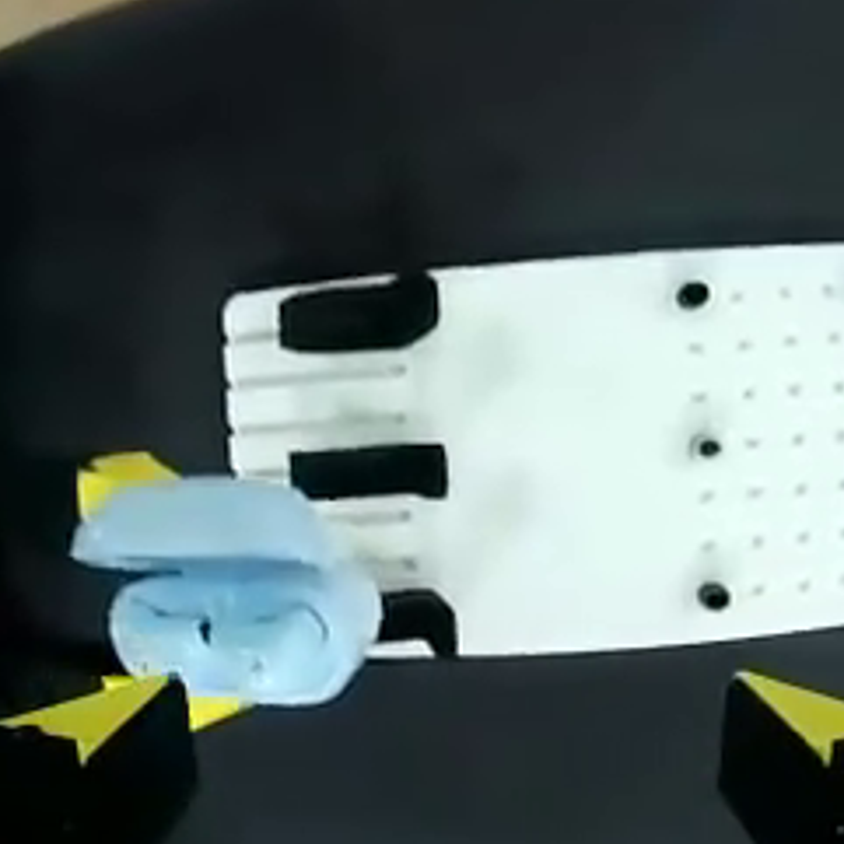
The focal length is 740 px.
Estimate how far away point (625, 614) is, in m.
0.289
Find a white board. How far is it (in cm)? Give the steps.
Pixel: (576, 390)
Edge pixels: (564, 260), (594, 648)
Size in the image = √((594 - 564)² + (648 - 260)²) = 389 px
True size ≈ 15.8 cm
Distance from the camera = focal length × true size / size in the image = 740 × 15.8 / 389 = 30.1 cm
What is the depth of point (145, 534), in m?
0.117
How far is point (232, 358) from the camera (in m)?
0.309
